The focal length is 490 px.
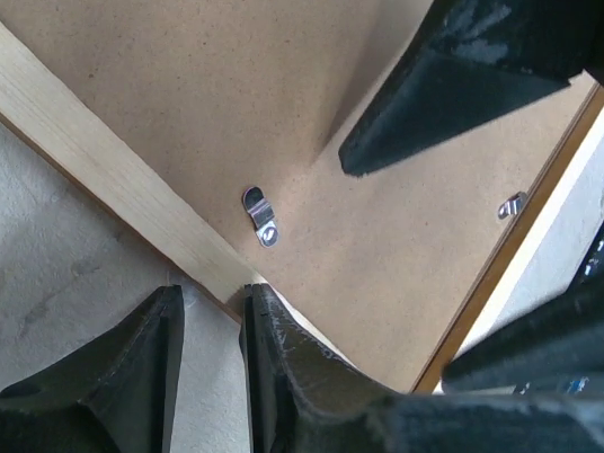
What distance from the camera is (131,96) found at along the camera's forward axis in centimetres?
12.5

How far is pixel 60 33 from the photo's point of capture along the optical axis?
110 mm

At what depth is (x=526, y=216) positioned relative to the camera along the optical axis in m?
0.265

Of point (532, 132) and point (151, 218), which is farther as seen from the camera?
point (532, 132)

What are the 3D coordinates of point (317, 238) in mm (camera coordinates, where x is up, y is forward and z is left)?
(-4, 178, -5)

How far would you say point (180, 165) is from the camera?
138 mm

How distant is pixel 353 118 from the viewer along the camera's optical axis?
0.583 ft

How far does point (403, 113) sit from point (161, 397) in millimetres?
100

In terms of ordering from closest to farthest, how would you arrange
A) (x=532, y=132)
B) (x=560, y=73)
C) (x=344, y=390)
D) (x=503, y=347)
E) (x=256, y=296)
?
1. (x=344, y=390)
2. (x=503, y=347)
3. (x=256, y=296)
4. (x=560, y=73)
5. (x=532, y=132)

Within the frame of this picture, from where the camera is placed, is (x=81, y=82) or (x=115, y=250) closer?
(x=81, y=82)

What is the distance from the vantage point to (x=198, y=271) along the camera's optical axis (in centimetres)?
13.7

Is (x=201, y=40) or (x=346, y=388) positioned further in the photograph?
(x=201, y=40)

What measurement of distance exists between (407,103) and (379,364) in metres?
0.122

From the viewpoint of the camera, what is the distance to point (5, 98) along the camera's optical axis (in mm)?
99

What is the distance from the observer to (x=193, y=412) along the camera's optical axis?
169mm

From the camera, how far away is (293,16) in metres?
0.152

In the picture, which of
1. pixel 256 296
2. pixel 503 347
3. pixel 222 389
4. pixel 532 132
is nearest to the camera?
pixel 503 347

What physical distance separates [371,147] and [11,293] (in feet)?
0.366

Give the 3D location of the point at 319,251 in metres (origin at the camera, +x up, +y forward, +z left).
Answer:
(-0.009, 0.180, -0.006)

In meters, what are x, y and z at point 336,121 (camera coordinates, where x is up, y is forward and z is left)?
(0.037, 0.173, -0.012)

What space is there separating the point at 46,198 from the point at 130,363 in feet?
0.213

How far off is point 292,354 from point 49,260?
0.079m

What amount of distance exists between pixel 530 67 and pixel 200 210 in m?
0.104
